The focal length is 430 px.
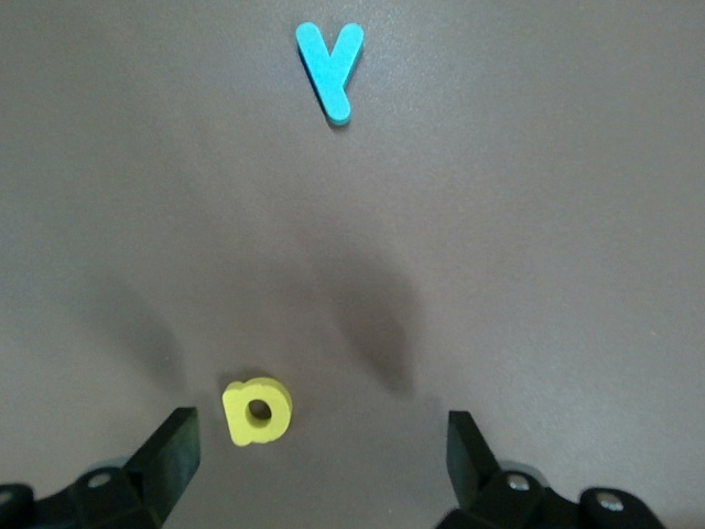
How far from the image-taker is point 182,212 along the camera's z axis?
0.16 meters

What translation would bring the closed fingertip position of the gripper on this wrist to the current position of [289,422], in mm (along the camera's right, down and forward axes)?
(-16, 3, 6)

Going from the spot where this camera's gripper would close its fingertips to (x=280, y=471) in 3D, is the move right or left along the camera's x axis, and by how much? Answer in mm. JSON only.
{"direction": "left", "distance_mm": 20}

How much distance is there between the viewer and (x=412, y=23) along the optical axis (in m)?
0.15

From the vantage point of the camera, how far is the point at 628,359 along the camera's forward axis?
0.17 metres

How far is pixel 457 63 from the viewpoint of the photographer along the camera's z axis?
15.7 cm

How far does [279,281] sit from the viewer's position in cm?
16.5

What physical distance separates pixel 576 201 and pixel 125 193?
173 millimetres

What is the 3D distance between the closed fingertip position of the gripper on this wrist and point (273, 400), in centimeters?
2.2

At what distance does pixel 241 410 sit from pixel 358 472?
55 mm

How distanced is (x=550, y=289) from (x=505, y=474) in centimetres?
8.4

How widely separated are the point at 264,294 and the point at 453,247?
0.07m

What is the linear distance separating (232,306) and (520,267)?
0.11m

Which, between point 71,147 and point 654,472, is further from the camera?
point 654,472

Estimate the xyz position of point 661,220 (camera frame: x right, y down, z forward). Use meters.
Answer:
(0.120, -0.018, 0.165)

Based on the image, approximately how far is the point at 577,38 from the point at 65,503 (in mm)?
214

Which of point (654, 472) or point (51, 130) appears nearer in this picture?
point (51, 130)

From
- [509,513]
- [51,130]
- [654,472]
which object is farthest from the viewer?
[654,472]

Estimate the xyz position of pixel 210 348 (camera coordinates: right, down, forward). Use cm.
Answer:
(-5.7, 3.3, 16.8)

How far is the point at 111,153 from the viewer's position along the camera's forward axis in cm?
15.8

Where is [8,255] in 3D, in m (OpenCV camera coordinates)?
(-0.133, -0.004, 0.162)

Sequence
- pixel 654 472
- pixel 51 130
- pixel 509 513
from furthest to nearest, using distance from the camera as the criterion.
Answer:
pixel 654 472 → pixel 51 130 → pixel 509 513

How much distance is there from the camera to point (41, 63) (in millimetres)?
154

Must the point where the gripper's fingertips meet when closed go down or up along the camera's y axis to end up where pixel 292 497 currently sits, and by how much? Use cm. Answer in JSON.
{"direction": "down", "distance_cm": 3.7}

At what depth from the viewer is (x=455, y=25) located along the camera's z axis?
155 millimetres

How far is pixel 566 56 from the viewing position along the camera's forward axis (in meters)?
0.16

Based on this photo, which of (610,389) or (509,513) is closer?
(509,513)
